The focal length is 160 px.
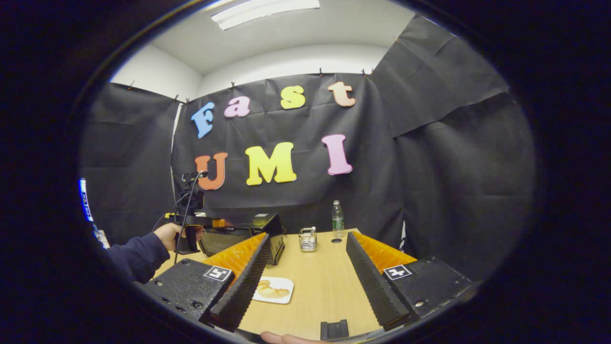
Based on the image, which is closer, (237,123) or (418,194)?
(418,194)

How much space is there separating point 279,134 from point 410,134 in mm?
915

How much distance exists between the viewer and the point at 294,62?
55.70 inches

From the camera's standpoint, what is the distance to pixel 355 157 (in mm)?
1012

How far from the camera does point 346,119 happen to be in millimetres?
1050

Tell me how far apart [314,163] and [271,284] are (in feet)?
2.78

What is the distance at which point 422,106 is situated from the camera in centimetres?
60.8

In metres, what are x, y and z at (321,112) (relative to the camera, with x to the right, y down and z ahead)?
(0.110, -0.546, 1.078)

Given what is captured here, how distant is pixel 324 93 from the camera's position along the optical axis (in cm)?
110.9

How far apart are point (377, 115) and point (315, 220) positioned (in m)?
1.00

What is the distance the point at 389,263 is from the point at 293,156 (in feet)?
3.30

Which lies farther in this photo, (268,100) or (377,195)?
(268,100)

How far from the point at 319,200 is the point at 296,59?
1939 mm

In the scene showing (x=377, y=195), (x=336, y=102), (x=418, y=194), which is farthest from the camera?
(x=336, y=102)

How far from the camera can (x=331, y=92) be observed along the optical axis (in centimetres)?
110.3

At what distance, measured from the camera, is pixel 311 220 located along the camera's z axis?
38.93 inches

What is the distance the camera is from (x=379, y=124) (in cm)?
100.5

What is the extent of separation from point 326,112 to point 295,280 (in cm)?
117.0

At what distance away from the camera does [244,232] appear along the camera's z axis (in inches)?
19.19

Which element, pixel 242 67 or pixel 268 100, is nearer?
pixel 268 100

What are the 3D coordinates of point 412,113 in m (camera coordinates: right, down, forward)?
(0.657, -0.435, 0.718)

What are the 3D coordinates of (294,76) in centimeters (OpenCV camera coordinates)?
(-11.8, -103.6, 114.3)

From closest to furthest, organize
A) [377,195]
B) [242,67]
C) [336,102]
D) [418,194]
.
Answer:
[418,194], [377,195], [336,102], [242,67]
